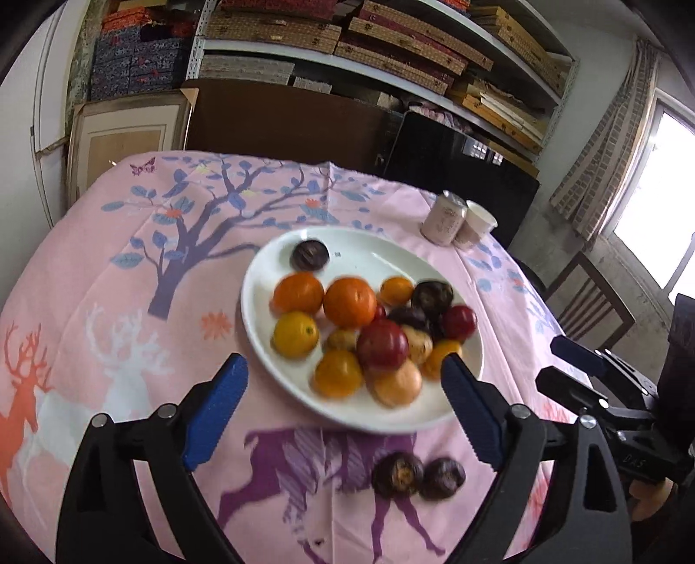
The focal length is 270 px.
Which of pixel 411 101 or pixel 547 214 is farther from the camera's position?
pixel 547 214

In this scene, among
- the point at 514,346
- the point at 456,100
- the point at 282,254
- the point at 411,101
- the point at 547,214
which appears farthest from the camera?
the point at 547,214

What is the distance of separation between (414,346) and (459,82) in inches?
55.95

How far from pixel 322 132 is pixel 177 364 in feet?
3.470

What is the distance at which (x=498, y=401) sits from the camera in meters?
0.073

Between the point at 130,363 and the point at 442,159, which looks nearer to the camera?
the point at 130,363

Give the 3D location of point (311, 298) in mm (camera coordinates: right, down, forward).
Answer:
(-28, 11, 226)

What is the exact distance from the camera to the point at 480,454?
6.7cm

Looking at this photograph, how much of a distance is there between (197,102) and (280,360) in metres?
1.097

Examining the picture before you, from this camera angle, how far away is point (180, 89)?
0.682 meters

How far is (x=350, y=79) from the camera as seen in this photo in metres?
0.933

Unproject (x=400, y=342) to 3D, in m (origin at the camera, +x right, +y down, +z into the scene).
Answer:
(0.041, 0.041, 0.188)

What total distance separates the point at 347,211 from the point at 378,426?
0.357 meters

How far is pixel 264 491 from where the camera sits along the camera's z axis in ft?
0.453

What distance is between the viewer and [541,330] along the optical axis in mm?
367

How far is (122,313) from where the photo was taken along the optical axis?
0.605 ft

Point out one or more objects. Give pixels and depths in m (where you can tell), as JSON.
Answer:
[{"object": "chair", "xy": [590, 303]}, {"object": "white plate", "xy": [439, 416], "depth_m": 0.187}]

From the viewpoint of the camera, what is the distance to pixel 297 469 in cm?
15.6
